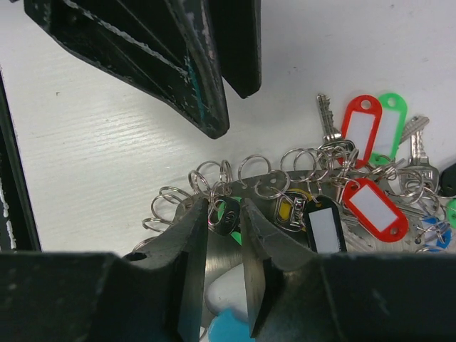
Is 9 cm more than the distance from the fingertips to the green tag seen at column 388, row 135? -> No.
